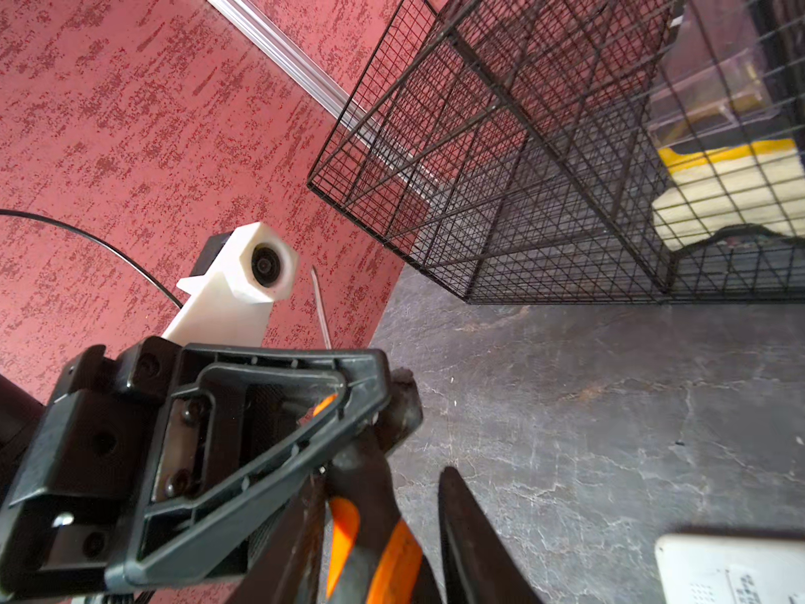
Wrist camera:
Distance from the fingertips to the orange-and-black screwdriver handle located at column 380, row 571: 2.1cm.
